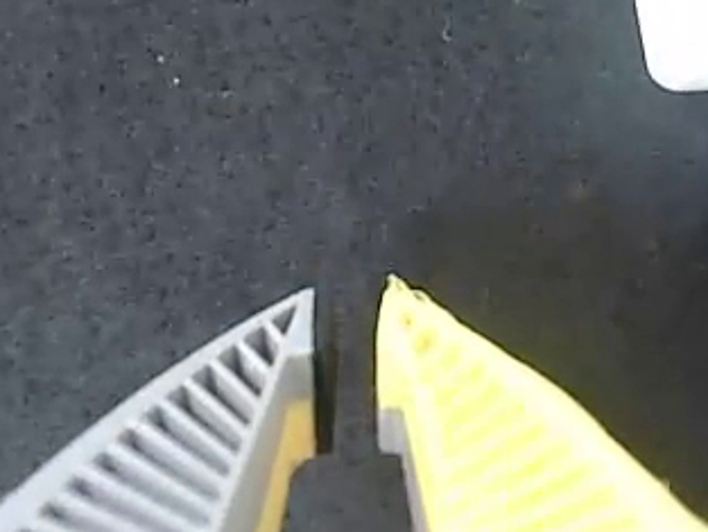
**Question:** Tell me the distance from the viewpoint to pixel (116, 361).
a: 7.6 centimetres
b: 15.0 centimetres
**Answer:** b: 15.0 centimetres

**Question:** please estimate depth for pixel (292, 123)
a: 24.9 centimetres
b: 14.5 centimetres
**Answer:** b: 14.5 centimetres

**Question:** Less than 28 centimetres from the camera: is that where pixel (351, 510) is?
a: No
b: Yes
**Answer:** b: Yes

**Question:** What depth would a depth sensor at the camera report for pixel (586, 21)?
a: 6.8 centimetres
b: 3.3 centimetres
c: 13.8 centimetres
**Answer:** c: 13.8 centimetres

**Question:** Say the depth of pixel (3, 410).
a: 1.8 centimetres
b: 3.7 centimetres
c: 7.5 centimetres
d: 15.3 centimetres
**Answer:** d: 15.3 centimetres

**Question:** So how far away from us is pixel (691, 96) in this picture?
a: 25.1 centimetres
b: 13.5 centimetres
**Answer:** b: 13.5 centimetres

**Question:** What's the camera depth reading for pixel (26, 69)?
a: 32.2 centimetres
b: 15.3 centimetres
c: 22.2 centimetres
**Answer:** b: 15.3 centimetres

